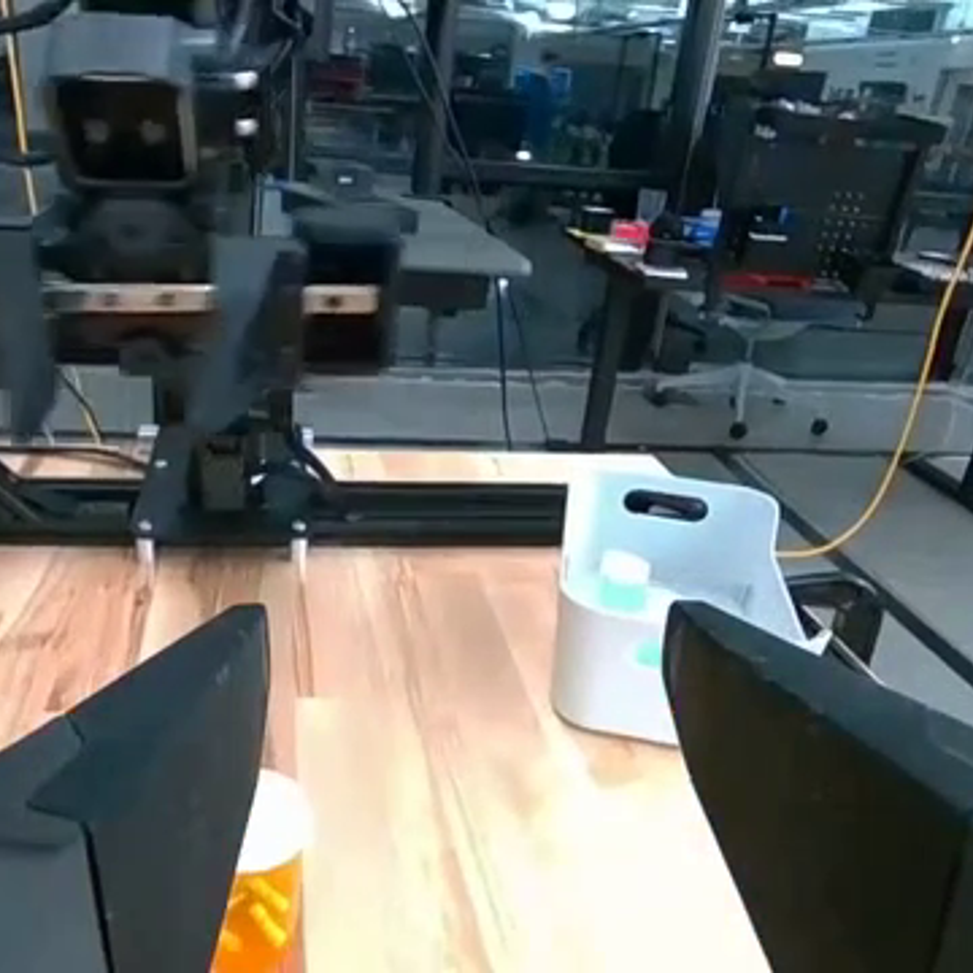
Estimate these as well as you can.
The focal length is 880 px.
Say how far the tool tip is from the white cap at (279, 822).
=> 0.244 m
